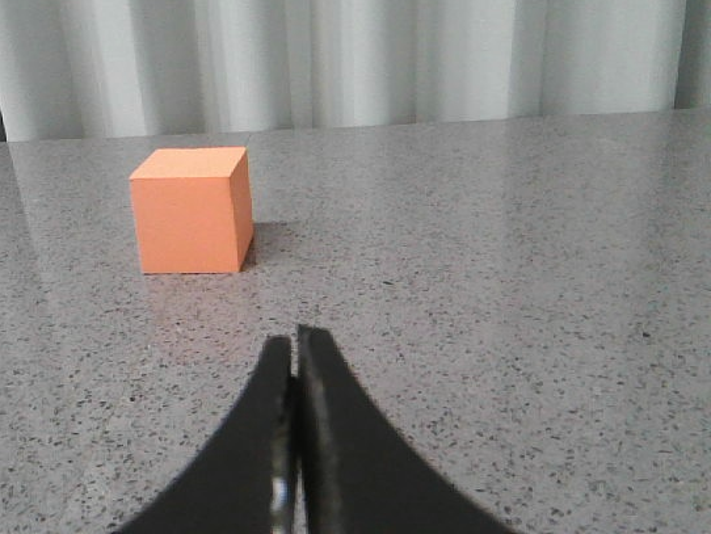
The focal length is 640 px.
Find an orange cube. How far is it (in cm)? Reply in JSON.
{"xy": [190, 193], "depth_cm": 37.3}
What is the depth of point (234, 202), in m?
0.378
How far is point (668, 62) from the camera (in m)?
0.664
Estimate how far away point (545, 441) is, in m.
0.239
